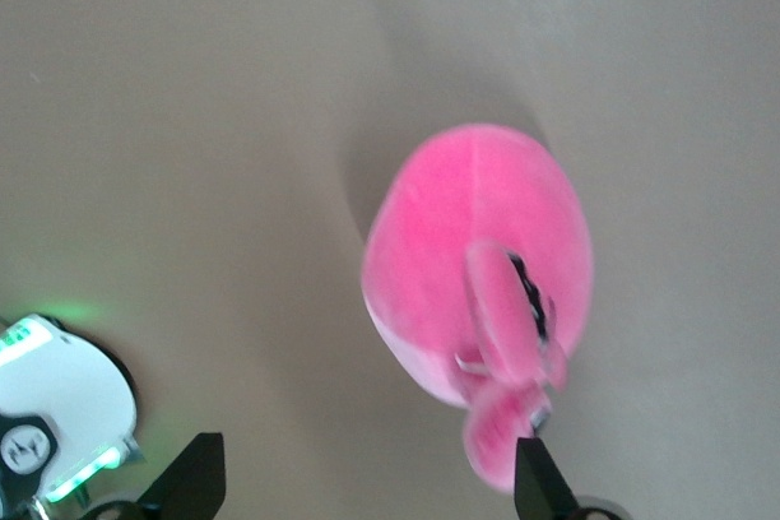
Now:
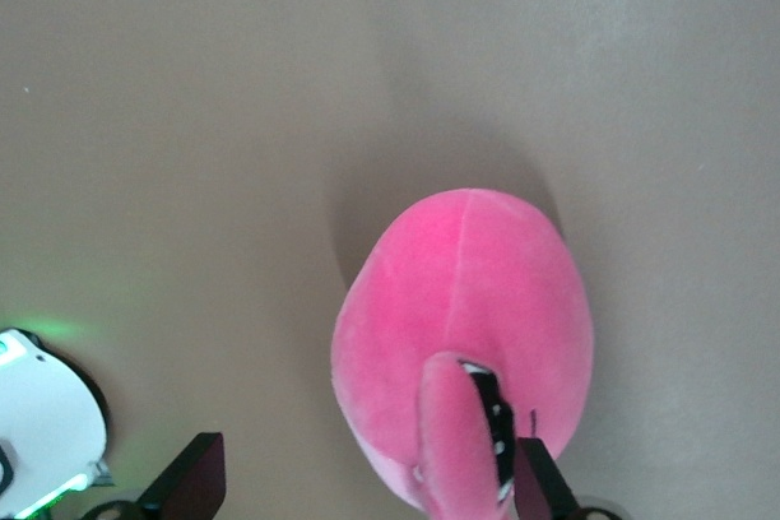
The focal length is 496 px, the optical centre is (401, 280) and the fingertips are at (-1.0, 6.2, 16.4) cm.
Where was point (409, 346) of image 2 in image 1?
[441, 251]
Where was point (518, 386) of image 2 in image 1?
[538, 274]
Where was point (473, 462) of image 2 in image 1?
[521, 315]
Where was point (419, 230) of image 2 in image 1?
[436, 159]
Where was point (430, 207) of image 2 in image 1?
[442, 139]
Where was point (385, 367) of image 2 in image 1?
[421, 273]
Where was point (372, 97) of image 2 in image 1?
[374, 56]
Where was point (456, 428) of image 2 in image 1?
[505, 290]
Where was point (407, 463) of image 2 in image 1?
[450, 352]
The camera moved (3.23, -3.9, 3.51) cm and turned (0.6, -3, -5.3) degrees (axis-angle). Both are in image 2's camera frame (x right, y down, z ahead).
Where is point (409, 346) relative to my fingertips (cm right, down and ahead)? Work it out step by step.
In image 1: (441, 251)
Lens distortion: small
With the camera's turn undone = (441, 251) rotated by (-0.6, 3, 5.3) degrees = (469, 261)
Shift in y = 261 − 346 = -85 px
Pixels from centre = 261 − 280 = -19 px
Depth = (focal length × move down − pixels from centre × move ahead) ÷ shift = (496 × (-3.9) − (-19) × 3.51) ÷ (-85) = (-1934.4 − (-66.69)) ÷ (-85) = -1867.71 ÷ (-85) = 22.0 cm
Right of the camera = (x − centre x) × depth ÷ focal length = (409 − 401) × 22.0 ÷ 496 = 0.4 cm
Down from the camera = (y − centre y) × depth ÷ focal length = (346 − 280) × 22.0 ÷ 496 = 2.9 cm
From the fingertips = (right, down, depth) − fingertips = (0.4, 2.9, 22.0) − (-1.0, 6.2, 16.4) = (1.4, -3.3, 5.6) cm
Between the fingers? no
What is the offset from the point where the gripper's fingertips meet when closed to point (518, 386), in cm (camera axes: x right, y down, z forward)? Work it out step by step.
In image 1: (538, 274)
Lens distortion: small
With the camera's turn undone = (538, 274) rotated by (-0.6, 3, 5.3) degrees = (566, 293)
Shift in y = 293 − 386 = -93 px
Pixels from centre = 293 − 280 = 13 px
Depth = (focal length × move down − pixels from centre × move ahead) ÷ shift = (496 × (-3.9) − 13 × 3.51) ÷ (-93) = (-1934.4 − 45.63) ÷ (-93) = -1980.03 ÷ (-93) = 21.3 cm
Right of the camera = (x − centre x) × depth ÷ focal length = (518 − 401) × 21.3 ÷ 496 = 5.0 cm
Down from the camera = (y − centre y) × depth ÷ focal length = (386 − 280) × 21.3 ÷ 496 = 4.6 cm
From the fingertips = (right, down, depth) − fingertips = (5.0, 4.6, 21.3) − (-1.0, 6.2, 16.4) = (6.0, -1.6, 4.9) cm
Between the fingers? no
